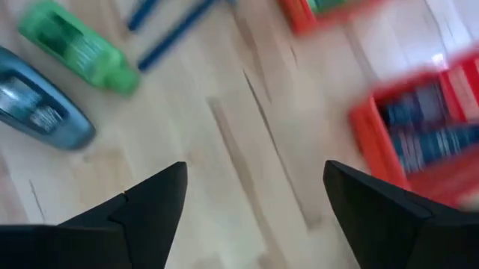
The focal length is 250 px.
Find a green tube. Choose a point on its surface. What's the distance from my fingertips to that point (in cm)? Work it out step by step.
Where the fingertips would meet: pixel (262, 175), depth ≈ 10.9 cm
Green tube: pixel (78, 48), depth ≈ 19.4 cm
Ahead = object depth - fingertip depth = 19.4 - 10.9 = 8.5 cm
Right of the fingertips ≈ -13.9 cm
Down from the fingertips ≈ -8.6 cm
Straight-line distance = √(ahead² + right² + down²) = √(8.5² + (-13.9)² + (-8.6)²) = 18.4 cm
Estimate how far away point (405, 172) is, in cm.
24.5
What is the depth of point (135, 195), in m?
0.072
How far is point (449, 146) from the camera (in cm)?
23.9
